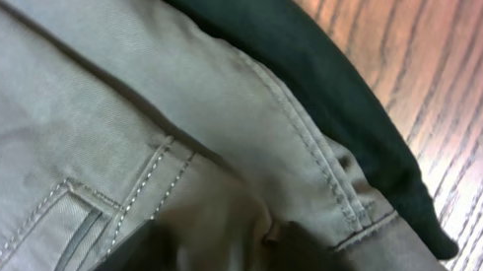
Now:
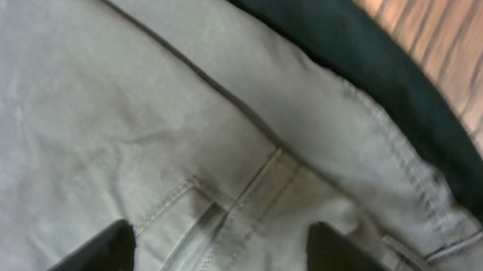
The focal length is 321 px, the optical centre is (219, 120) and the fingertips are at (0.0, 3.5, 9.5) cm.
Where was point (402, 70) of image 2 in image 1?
[301, 34]
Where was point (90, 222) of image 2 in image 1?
out of view
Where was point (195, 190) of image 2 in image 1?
[70, 196]
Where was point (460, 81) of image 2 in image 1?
[370, 48]
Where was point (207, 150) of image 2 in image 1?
[81, 144]
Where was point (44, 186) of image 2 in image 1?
out of view
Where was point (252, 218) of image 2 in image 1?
[140, 221]
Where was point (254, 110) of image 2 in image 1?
[135, 90]
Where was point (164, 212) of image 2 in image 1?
[34, 227]
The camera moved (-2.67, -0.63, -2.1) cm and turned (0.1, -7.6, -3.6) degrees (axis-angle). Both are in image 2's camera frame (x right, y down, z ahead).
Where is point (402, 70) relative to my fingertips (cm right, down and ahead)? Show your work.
Match in image 1: (301, 34)
Lens distortion: small
With the camera's turn undone = (301, 34) rotated by (-0.1, 7.6, 3.6) degrees = (354, 38)
Parallax in x = 354 - 402 = -48 px
Pixels from centre = 354 - 219 = 135 px
Depth = (focal length * move right - pixels from centre * move ahead) / parallax = (321 * (-2.67) - 135 * (-2.1)) / (-48) = (-857.07 - (-283.5)) / (-48) = -573.57 / (-48) = 11.9 cm
Right of the camera = (x - centre x) * depth / focal length = (402 - 219) * 11.9 / 321 = 6.8 cm
Down from the camera = (y - centre y) * depth / focal length = (70 - 120) * 11.9 / 321 = -1.9 cm
Offset = (right, down, depth) - fingertips = (6.8, -1.9, 11.9) - (0.0, 3.5, 9.5) = (6.8, -5.4, 2.4) cm
If I closed now, would that point be between the fingertips? no
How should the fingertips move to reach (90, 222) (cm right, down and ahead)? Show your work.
Match in image 1: out of view, so can't triangulate
Depth by eye: about 14.2 cm
Right of the camera = (x - centre x) * depth / focal length = (90 - 219) * 14.2 / 321 = -5.7 cm
Down from the camera = (y - centre y) * depth / focal length = (222 - 120) * 14.2 / 321 = 4.5 cm
Offset = (right, down, depth) - fingertips = (-5.7, 4.5, 14.2) - (0.0, 3.5, 9.5) = (-5.7, 1.0, 4.7) cm
If I closed now, would that point be between the fingertips? no
